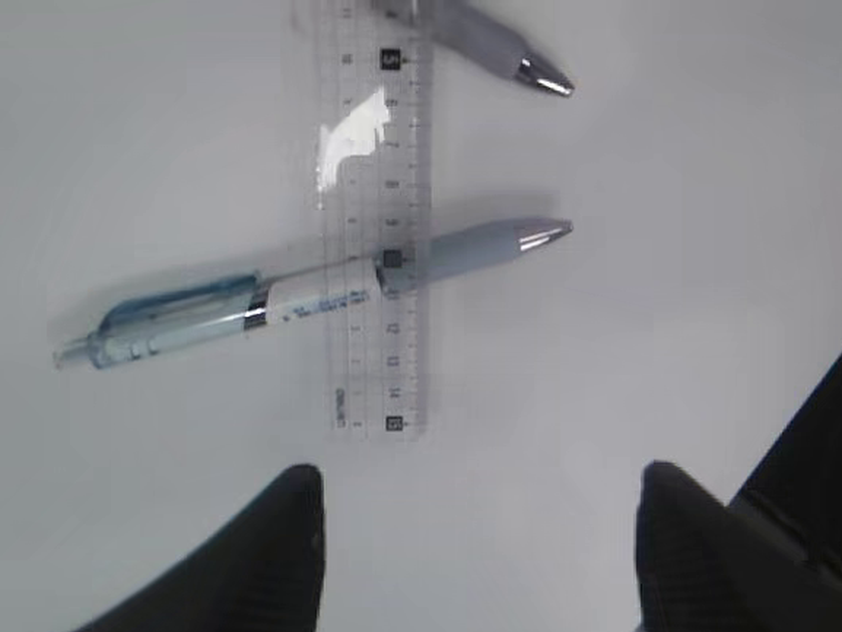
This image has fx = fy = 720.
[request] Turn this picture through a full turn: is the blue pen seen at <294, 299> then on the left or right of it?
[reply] left
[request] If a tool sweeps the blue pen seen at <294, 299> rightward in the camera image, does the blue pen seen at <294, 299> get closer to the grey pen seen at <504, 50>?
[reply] yes
